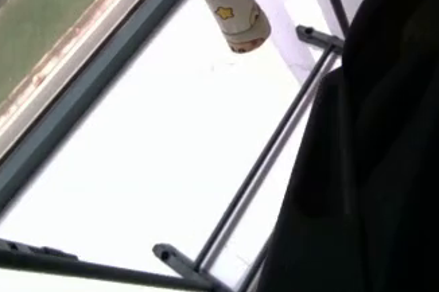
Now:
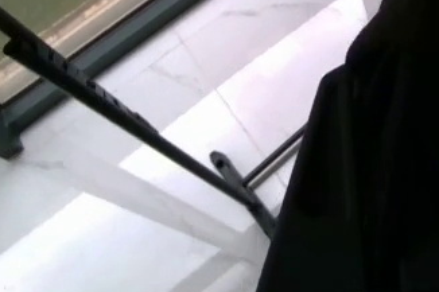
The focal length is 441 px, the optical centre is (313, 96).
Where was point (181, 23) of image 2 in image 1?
[99, 107]
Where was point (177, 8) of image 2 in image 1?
[91, 93]
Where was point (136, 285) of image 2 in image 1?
out of view
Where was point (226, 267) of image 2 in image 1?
out of view
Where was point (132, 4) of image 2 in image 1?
[42, 102]
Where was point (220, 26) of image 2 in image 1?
[140, 100]
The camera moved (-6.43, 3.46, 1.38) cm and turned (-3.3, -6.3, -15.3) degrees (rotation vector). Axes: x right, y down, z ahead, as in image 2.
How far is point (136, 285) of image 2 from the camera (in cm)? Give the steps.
In image 1: out of view, so can't triangulate
Depth ≈ 108.8 cm
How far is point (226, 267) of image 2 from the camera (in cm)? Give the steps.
In image 1: out of view, so can't triangulate
Depth ≈ 105.4 cm
